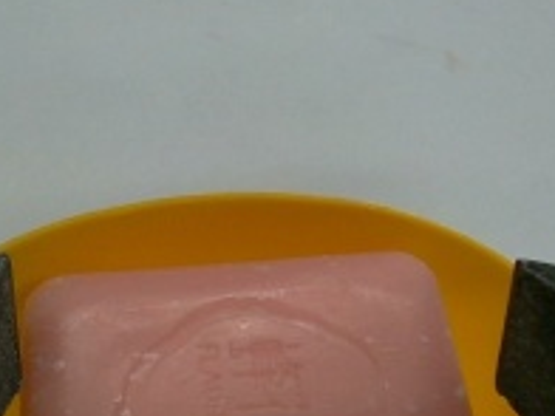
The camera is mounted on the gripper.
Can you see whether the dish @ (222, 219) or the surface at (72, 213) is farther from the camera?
surface at (72, 213)
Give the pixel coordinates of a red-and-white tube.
not in frame
